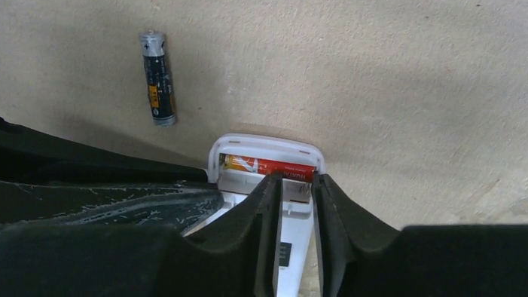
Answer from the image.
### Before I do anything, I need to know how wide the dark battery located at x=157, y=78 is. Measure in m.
0.010 metres.

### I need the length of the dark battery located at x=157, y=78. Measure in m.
0.042 metres.

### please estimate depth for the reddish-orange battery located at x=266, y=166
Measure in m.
0.154 metres.

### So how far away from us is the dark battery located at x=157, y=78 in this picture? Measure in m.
0.141 metres.

